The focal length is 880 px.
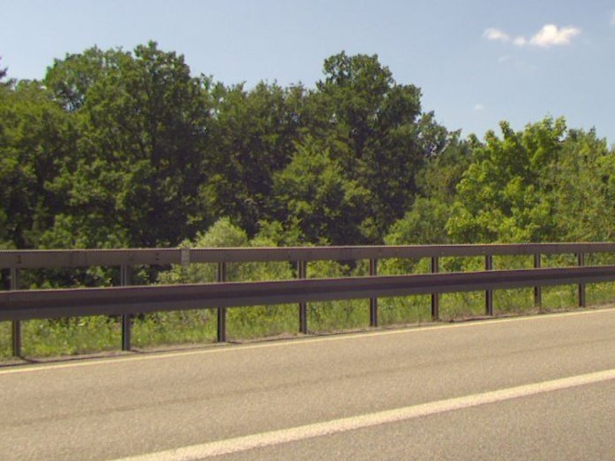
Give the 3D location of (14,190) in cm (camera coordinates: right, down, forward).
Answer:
(-1957, -258, 5997)

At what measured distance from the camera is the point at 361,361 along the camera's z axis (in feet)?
30.5

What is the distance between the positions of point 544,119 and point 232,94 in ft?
114

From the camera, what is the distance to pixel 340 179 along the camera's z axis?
6384 cm

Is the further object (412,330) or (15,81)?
(15,81)

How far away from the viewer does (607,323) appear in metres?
12.9

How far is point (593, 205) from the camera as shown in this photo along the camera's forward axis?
27460mm

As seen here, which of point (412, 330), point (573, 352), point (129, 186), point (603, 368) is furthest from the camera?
point (129, 186)

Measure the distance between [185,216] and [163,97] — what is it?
28.8 feet

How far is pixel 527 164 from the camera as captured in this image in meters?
35.6

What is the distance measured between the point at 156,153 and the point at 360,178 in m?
20.1

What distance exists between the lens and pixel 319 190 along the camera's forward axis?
62.1 m

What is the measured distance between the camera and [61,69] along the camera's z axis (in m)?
77.4

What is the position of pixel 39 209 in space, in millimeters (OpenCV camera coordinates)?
(-18138, -1418, 60614)

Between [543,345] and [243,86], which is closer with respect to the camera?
[543,345]

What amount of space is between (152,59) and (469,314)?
47.1 meters

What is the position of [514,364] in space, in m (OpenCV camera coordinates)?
(2.15, 1.35, 9.13)

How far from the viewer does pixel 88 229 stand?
54.2 metres

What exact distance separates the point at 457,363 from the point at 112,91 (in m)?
50.4

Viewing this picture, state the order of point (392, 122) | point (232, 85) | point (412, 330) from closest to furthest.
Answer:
1. point (412, 330)
2. point (232, 85)
3. point (392, 122)

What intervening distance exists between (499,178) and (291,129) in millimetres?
38555

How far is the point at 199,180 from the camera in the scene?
67857 millimetres

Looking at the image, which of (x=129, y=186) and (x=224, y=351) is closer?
(x=224, y=351)
